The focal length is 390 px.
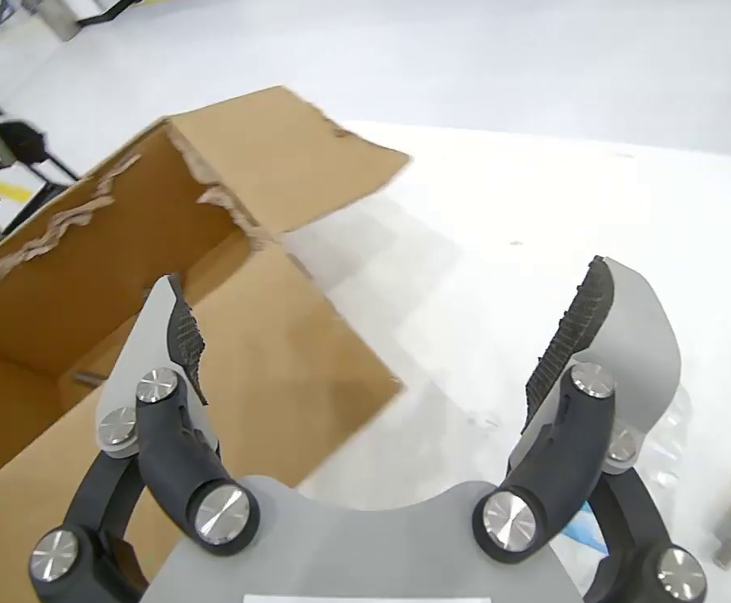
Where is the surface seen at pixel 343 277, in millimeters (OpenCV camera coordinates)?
(-29, -23, 417)

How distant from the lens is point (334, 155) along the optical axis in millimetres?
307

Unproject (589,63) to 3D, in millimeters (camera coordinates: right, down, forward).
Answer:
(793, -843, 1264)

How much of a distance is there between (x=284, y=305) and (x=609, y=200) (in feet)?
1.049

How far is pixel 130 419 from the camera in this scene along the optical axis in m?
0.086

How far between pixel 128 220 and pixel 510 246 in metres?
0.385

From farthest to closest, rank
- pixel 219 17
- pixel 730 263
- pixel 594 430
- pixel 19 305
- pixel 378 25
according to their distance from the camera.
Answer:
1. pixel 219 17
2. pixel 378 25
3. pixel 19 305
4. pixel 730 263
5. pixel 594 430

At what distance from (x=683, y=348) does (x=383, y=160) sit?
0.271 meters

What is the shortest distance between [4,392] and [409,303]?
403mm

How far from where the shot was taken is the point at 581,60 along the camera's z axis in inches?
50.66

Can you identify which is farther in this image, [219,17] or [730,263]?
[219,17]

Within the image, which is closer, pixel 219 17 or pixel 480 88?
pixel 480 88

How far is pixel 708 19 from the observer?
3.816 ft

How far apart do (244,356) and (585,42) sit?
5.655ft

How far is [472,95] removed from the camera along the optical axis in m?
1.394

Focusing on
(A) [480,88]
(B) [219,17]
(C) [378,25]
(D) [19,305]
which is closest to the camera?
(D) [19,305]

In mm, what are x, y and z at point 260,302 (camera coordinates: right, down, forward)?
(-65, 1, 236)

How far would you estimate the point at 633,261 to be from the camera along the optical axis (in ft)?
1.062

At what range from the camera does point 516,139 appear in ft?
1.390

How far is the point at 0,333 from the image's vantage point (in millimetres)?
407

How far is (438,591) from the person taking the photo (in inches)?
2.19
